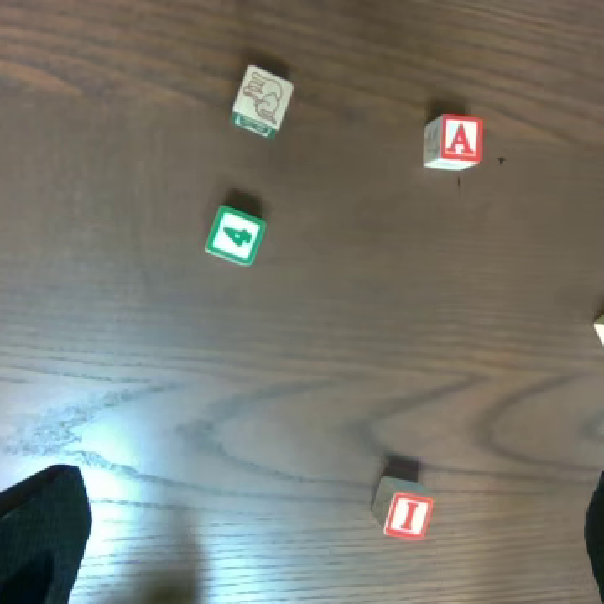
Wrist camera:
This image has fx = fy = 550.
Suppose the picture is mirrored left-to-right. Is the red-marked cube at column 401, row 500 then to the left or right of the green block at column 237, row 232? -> left
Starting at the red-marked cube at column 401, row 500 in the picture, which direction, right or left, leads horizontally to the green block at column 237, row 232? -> left
